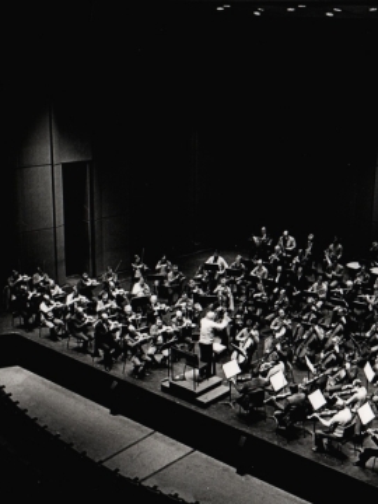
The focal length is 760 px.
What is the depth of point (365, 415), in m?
10.258
